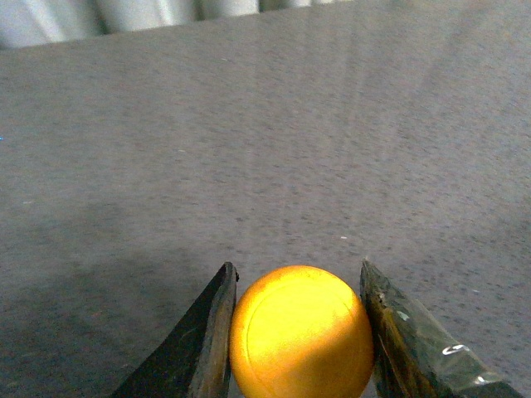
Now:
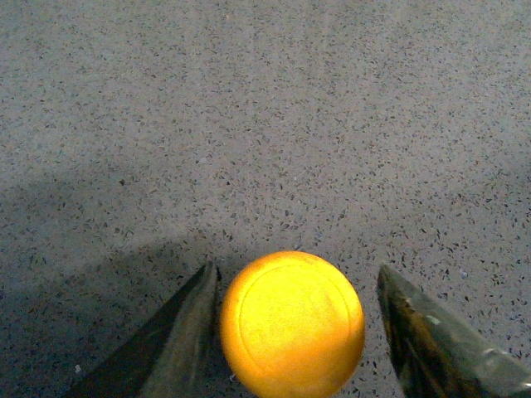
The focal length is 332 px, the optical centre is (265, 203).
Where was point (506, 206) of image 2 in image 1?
[506, 246]
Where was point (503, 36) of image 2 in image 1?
[502, 118]
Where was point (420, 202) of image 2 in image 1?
[443, 241]
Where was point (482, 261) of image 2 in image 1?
[489, 284]
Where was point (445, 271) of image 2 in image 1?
[462, 289]
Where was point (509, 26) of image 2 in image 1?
[507, 109]
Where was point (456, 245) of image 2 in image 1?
[470, 272]
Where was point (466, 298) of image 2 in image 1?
[478, 309]
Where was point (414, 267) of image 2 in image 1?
[440, 286]
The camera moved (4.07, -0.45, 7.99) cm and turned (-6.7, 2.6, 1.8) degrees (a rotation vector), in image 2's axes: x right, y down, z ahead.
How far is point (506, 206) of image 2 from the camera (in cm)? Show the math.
Match in image 1: (506, 246)
Lens distortion: small
Without the rotation = (506, 246) rotated by (6.7, -2.6, -1.8) degrees = (483, 199)
Shift in x = 483 - 506 = -23 px
Pixels from centre = 483 - 265 = 218 px
Depth = (focal length * move right - pixels from centre * move ahead) / shift = (332 * 4.07 - 218 * 7.99) / (-23) = (1351.24 - 1741.82) / (-23) = -390.58 / (-23) = 17.0 cm
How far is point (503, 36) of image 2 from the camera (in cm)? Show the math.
Match in image 1: (502, 118)
Lens distortion: small
Without the rotation = (502, 118) rotated by (6.7, -2.6, -1.8) degrees = (485, 71)
Shift in y = 71 - 36 = 35 px
Pixels from centre = 71 - 203 = -132 px
Depth = (focal length * move down - pixels from centre * move ahead) / shift = (332 * (-0.45) - (-132) * 7.99) / 35 = (-149.4 - (-1054.68)) / 35 = 905.28 / 35 = 25.9 cm
